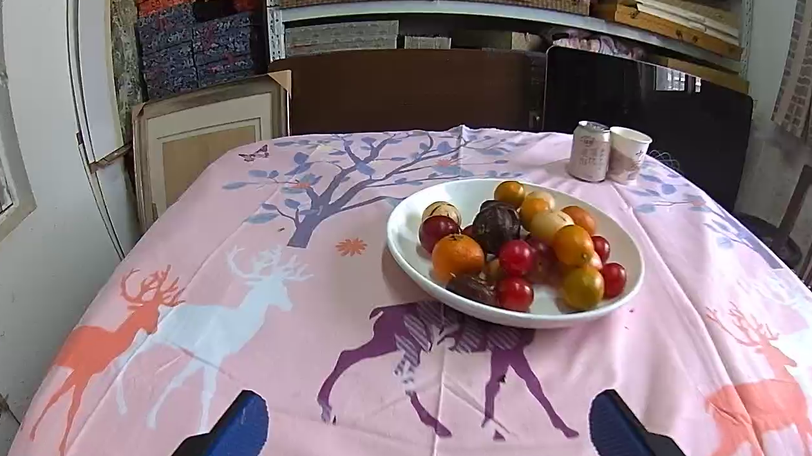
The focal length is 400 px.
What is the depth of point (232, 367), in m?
0.272
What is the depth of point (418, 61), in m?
1.173
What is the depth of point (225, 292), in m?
0.342
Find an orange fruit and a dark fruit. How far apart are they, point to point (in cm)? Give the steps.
Orange fruit: at (456, 255), depth ≈ 33.6 cm
Dark fruit: at (434, 229), depth ≈ 37.3 cm
Offset in the image plane ≈ 3.3 cm
Depth offset = 37.3 − 33.6 = 3.7 cm
Straight-line distance = √(offset in the image plane² + depth offset²) = √(3.3² + 3.7²) = 5.0 cm
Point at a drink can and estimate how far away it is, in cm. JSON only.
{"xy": [588, 159], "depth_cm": 57.2}
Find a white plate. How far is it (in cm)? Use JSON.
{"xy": [467, 193], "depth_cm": 46.6}
